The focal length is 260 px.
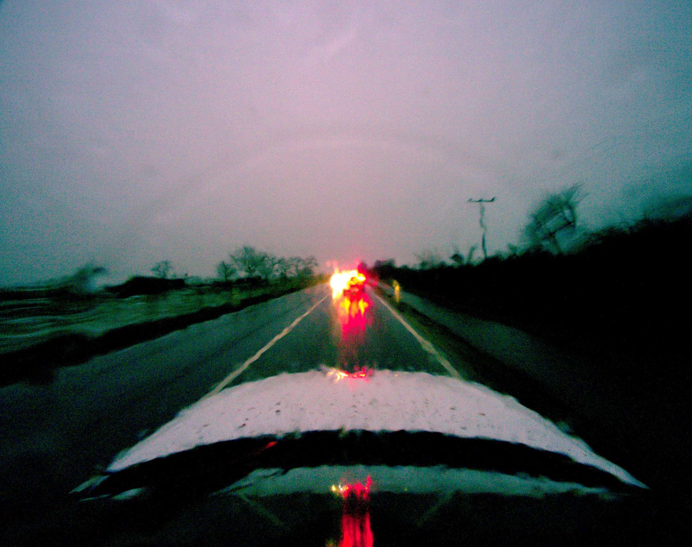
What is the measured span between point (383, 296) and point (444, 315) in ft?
24.2

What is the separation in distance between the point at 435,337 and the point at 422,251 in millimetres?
17513

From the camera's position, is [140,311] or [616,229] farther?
[140,311]

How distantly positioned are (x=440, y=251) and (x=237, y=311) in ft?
57.8

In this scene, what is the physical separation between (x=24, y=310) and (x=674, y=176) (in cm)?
4101

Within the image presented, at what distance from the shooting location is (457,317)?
9.17 metres

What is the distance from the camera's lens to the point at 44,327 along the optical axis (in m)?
14.3

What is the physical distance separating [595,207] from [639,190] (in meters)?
1.19

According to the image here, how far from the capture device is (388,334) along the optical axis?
6.42 m

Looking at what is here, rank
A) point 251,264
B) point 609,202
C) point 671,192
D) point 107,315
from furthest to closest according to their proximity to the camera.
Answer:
point 251,264, point 107,315, point 609,202, point 671,192

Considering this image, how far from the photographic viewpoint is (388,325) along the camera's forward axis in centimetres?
745

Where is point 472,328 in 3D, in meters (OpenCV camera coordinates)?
(3.53, 1.63, 7.53)

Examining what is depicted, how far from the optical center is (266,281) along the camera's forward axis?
92.3 ft

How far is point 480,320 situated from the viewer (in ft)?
28.5

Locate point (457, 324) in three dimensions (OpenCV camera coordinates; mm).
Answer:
(3327, 1637, 8100)

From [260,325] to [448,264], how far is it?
50.6 ft

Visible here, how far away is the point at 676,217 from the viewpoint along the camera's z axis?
209 inches

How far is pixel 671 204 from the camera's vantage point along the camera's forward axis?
210 inches

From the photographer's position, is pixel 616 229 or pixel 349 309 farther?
pixel 349 309

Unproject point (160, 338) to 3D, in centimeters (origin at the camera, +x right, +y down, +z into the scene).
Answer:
(-518, 178, 705)

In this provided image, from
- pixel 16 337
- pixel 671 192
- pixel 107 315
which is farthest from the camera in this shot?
pixel 107 315

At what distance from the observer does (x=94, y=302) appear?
97.0 feet

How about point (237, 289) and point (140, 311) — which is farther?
point (140, 311)
